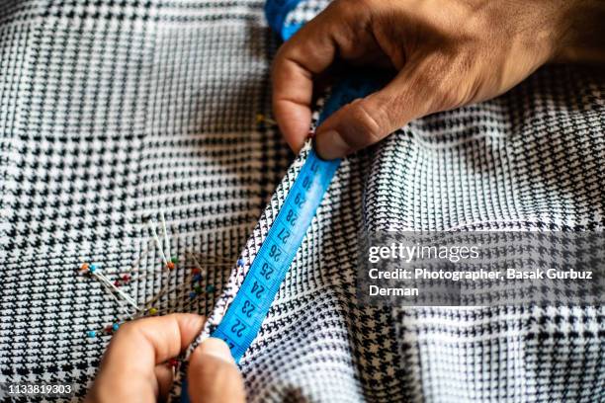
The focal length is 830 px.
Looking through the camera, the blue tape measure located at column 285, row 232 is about 43.2 cm away.
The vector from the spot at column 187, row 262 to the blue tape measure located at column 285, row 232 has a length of 6.0 cm.
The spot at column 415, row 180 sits 45.2 cm from the camera.
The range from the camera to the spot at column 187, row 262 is 45.3 cm.
